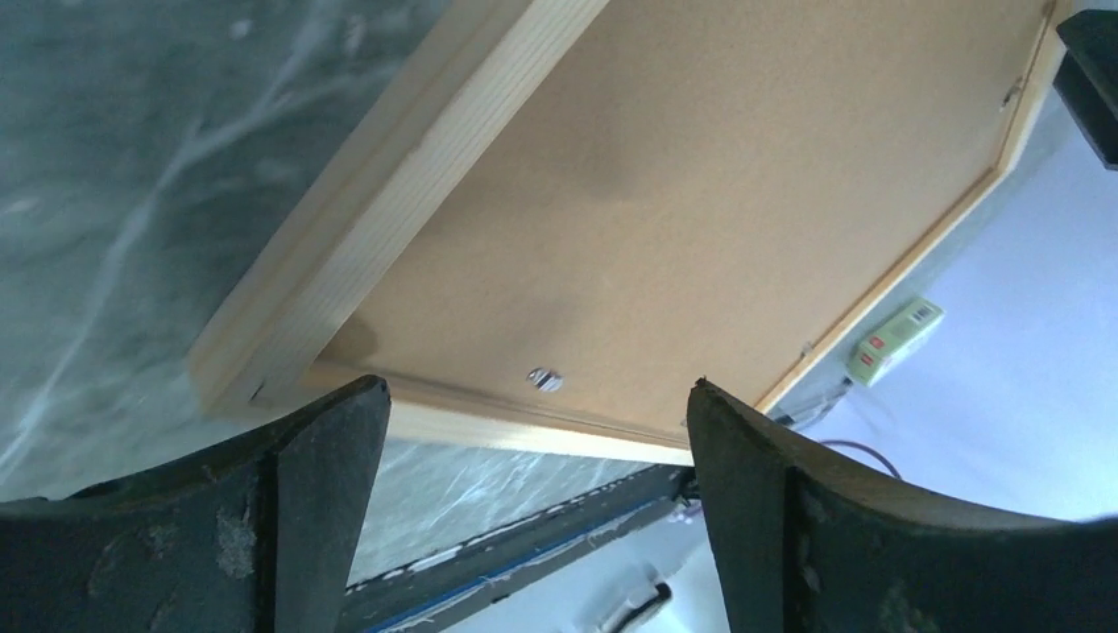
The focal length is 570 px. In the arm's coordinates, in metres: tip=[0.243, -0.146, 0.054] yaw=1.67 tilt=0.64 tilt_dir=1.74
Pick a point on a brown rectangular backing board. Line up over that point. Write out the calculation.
Brown rectangular backing board: at (746, 141)
Spot straight below the gripper: (457, 296)
Gap right in the picture ≈ 0.121 m
Gap up in the picture ≈ 0.011 m
Picture right, in the arm's axes = (cos(yaw), sin(yaw)) = (cos(1.67), sin(1.67)) = (-0.099, 0.995)
Picture up, in the arm's axes = (-sin(yaw), cos(yaw)) = (-0.995, -0.099)
Move = gap right × picture right + gap up × picture up = 0.121 × (-0.099, 0.995) + 0.011 × (-0.995, -0.099) = (-0.023, 0.119) m
Target = tip + move = (0.243, -0.146) + (-0.023, 0.119) = (0.220, -0.027) m
Distance to move = √((-0.023)² + 0.119²) = 0.121 m
Lined up before the move (within 0.02 m)? 0.121 ≥ 0.02, so no
